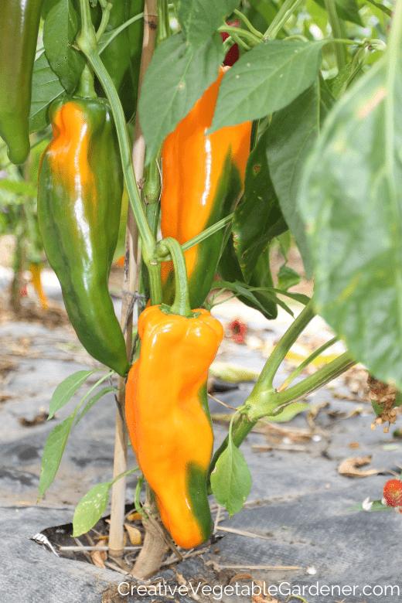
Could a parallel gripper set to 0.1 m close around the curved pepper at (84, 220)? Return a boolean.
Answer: true
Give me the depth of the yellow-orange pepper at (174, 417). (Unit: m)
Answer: The yellow-orange pepper at (174, 417) sits about 0.68 m away.
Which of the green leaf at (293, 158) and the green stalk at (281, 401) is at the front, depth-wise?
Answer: The green leaf is closer.
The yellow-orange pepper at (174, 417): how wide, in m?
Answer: Close to 0.05 m.
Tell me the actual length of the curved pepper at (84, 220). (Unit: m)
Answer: I'd say 0.18 m.
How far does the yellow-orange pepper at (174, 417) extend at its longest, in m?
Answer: Roughly 0.16 m.
